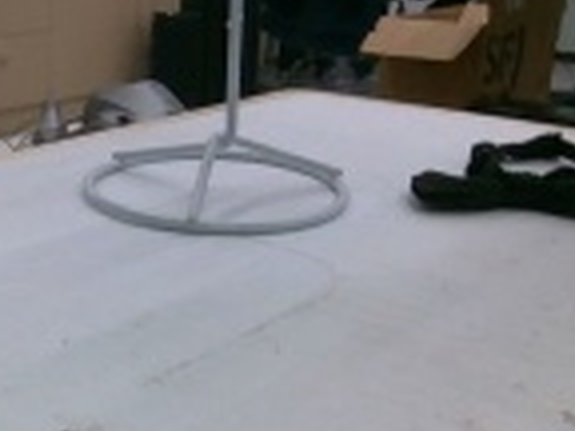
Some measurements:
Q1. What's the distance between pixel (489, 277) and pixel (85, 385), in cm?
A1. Roughly 18.2 centimeters.

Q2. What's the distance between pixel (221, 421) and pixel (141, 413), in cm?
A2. Roughly 2.3 centimeters.

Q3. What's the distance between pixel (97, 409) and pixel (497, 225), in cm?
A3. Roughly 24.7 centimeters.

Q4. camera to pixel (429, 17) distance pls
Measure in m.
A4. Maybe 2.420 meters.

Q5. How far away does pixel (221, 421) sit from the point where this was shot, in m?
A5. The camera is 0.252 meters from pixel (221, 421).

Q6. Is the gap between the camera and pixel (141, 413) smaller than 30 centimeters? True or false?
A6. true

